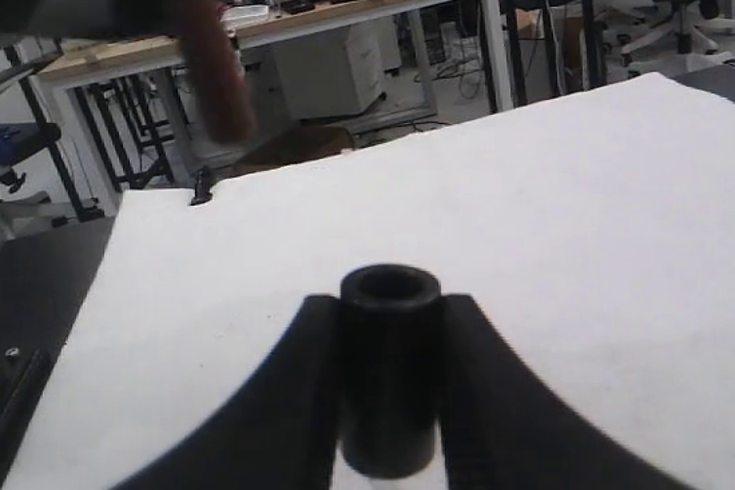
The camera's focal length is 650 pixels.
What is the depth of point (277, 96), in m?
3.619
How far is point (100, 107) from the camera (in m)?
2.752
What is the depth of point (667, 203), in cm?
48.5
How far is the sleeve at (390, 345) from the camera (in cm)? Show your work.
Physical size ≈ 3.6 cm
Endpoints: (390, 263), (390, 479)
Apparent size = 479 - 263 = 216 px
Distance from the camera = focal length × physical size / apparent size = 650 × 3.6 / 216 = 10.8 cm
